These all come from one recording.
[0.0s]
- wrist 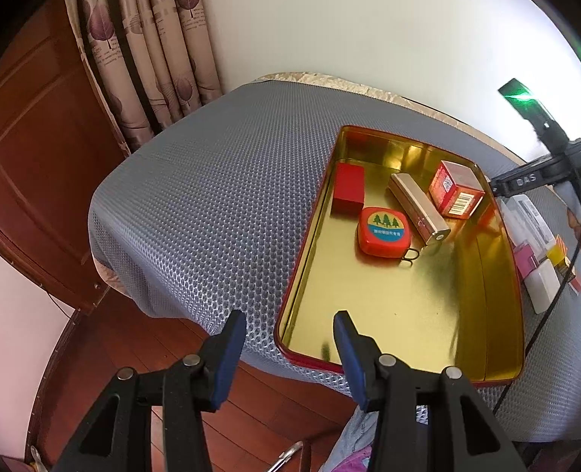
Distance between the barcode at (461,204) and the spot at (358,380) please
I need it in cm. 21.2 cm
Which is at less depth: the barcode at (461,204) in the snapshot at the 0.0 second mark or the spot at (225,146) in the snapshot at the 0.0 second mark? The barcode at (461,204) in the snapshot at the 0.0 second mark
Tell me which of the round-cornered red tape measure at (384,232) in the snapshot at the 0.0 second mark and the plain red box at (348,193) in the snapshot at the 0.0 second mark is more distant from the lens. The plain red box
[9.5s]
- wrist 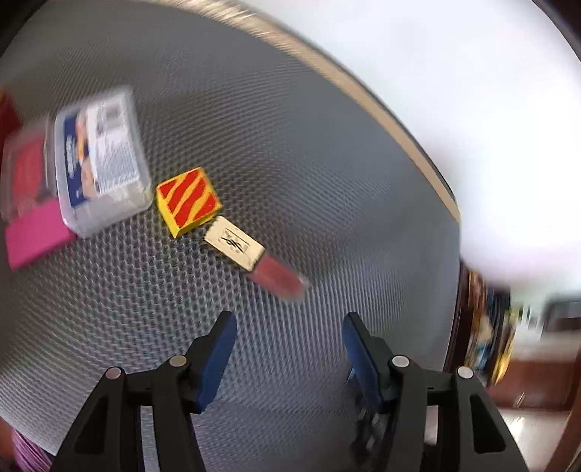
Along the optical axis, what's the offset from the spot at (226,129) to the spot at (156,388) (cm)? -18.2 cm
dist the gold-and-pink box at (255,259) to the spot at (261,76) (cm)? 25.6 cm
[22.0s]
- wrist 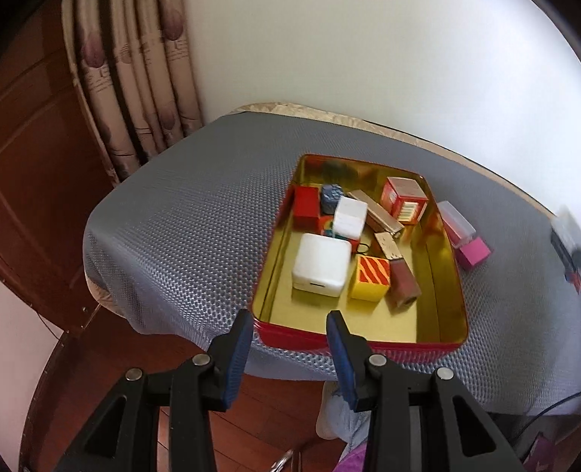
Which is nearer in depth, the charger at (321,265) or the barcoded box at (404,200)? The charger
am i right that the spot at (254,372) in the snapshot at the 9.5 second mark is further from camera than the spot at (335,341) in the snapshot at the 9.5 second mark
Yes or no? No
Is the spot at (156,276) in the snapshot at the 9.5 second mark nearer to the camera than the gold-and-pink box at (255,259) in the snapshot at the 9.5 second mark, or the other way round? The spot at (156,276) in the snapshot at the 9.5 second mark
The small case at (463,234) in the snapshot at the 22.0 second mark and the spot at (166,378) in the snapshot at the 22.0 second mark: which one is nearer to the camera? The spot at (166,378) in the snapshot at the 22.0 second mark
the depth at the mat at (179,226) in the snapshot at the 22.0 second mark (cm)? 26.9 cm
